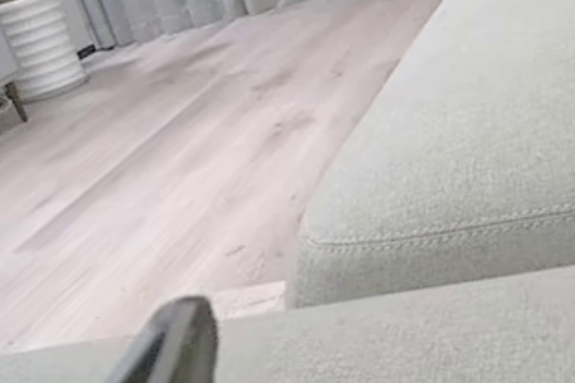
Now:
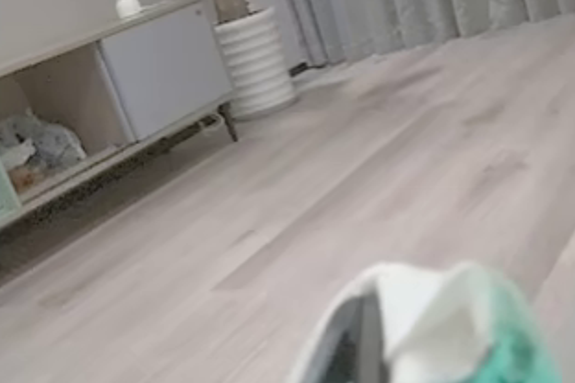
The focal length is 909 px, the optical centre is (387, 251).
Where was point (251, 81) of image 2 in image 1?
[37, 62]
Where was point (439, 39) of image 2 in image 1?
[227, 17]
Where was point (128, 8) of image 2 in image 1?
out of view
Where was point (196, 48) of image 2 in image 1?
out of view
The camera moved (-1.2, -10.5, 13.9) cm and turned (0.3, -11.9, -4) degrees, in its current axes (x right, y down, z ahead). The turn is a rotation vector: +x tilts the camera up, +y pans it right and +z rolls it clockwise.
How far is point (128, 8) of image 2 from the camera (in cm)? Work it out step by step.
Match in image 1: out of view, so can't triangulate
Depth: about 292.3 cm
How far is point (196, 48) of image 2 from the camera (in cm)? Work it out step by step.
Match in image 1: out of view, so can't triangulate
Depth: about 289.5 cm
